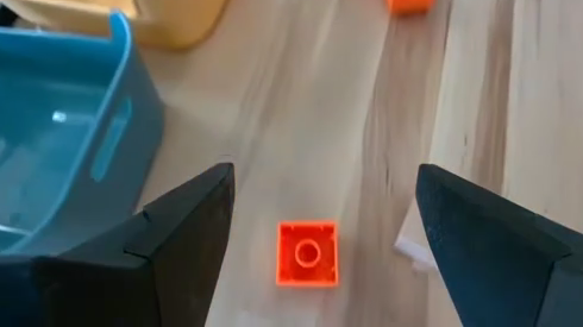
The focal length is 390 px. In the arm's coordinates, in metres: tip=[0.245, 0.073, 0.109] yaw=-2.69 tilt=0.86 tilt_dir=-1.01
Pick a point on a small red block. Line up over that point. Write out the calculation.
Small red block: pixel (306, 253)
Where the gripper would land: (344, 256)
Error right in the image: about -0.021 m
Error up in the image: about 0.001 m
Image right, in the arm's axes = (cos(yaw), sin(yaw)) = (cos(-2.69), sin(-2.69)) = (-0.900, -0.436)
Image up, in the arm's axes = (-sin(yaw), cos(yaw)) = (0.436, -0.900)
Move = error right * image right + error up * image up = -0.021 * (-0.900, -0.436) + 0.001 * (0.436, -0.900) = (0.019, 0.008) m
Target = tip + move = (0.245, 0.073) + (0.019, 0.008) = (0.264, 0.081) m
Distance to move = sqrt(0.019^2 + 0.008^2) = 0.021 m
Lined up already (within 0.02 m)? 0.021 >= 0.02, so no
